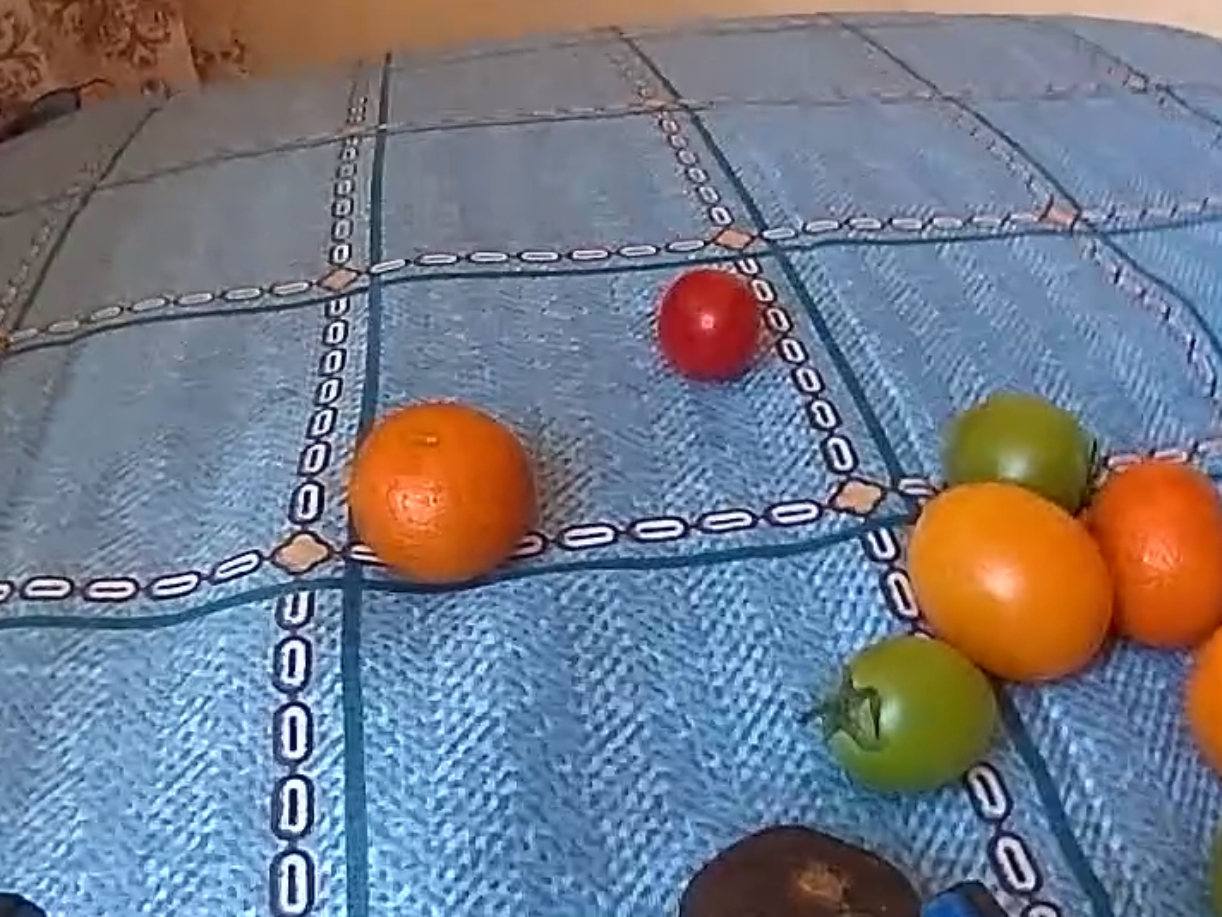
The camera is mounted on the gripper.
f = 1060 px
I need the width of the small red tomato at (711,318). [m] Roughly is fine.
0.03 metres.

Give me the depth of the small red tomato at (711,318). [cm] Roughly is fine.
26 centimetres.

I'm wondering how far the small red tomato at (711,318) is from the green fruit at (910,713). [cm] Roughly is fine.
13 centimetres.

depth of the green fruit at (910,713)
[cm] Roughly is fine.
17 centimetres.

